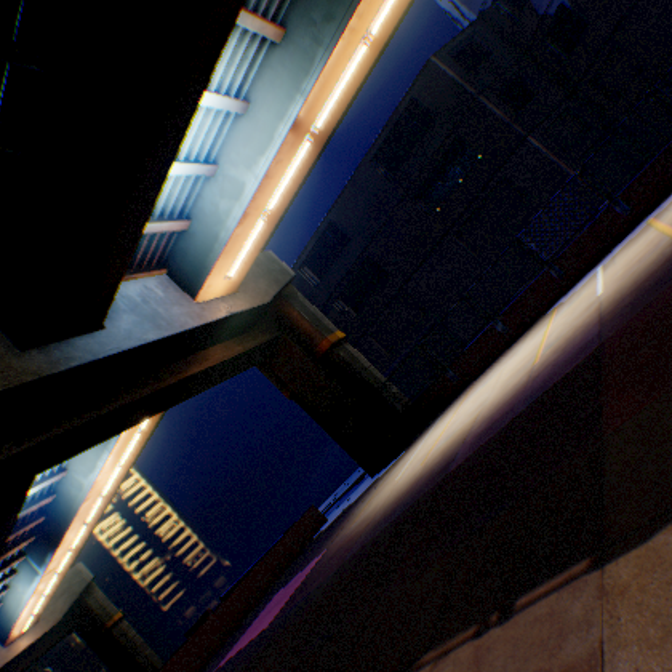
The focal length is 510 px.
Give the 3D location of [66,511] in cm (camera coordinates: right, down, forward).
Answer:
(-1138, 743, 2101)

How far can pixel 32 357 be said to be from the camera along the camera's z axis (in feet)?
34.5

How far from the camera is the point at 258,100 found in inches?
505

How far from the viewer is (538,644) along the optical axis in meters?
2.49

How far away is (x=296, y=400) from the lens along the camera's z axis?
20375 millimetres

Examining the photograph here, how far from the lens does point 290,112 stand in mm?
12541

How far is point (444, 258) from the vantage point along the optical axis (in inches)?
1083

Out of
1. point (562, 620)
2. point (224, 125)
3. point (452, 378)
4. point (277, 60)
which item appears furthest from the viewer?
point (452, 378)

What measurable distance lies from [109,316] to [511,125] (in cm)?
2052

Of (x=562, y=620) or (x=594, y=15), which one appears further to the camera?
(x=594, y=15)

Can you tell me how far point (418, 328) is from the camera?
29.0 metres

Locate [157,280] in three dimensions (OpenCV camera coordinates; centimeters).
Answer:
(-514, -155, 1489)

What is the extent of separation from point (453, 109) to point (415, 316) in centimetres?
1045

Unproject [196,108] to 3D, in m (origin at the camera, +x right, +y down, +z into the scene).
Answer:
(-2.55, -4.11, 9.66)

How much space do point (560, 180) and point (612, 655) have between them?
83.9 ft

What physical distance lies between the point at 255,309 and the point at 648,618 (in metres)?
15.6

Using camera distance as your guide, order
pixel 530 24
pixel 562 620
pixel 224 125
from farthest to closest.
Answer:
pixel 530 24
pixel 224 125
pixel 562 620

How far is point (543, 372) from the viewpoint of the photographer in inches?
327

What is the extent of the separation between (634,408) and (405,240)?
980 inches

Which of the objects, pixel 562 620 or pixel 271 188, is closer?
pixel 562 620

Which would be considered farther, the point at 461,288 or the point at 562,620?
the point at 461,288

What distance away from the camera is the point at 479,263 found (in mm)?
26758

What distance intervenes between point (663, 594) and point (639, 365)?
3090mm
